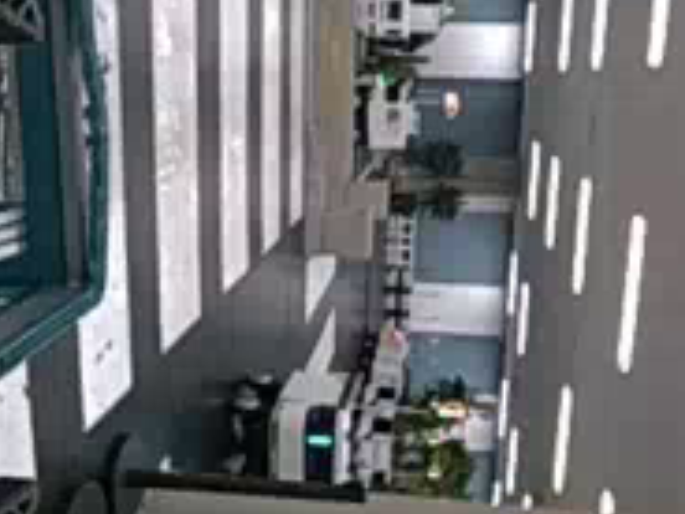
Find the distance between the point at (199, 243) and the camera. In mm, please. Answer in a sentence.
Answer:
The estimated depth of the point at (199, 243) from the camera is 3721 mm.
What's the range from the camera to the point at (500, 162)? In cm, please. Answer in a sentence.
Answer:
Looking through the camera, the point at (500, 162) is about 1143 cm away.
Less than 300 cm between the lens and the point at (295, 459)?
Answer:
no
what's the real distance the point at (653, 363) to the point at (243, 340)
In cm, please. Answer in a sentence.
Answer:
In the real scene, the point at (653, 363) and the point at (243, 340) are separated by 293 cm, point to point.
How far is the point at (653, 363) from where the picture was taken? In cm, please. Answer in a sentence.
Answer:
From the viewpoint of this photo, the point at (653, 363) is 565 cm away.
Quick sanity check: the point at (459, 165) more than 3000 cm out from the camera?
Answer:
no
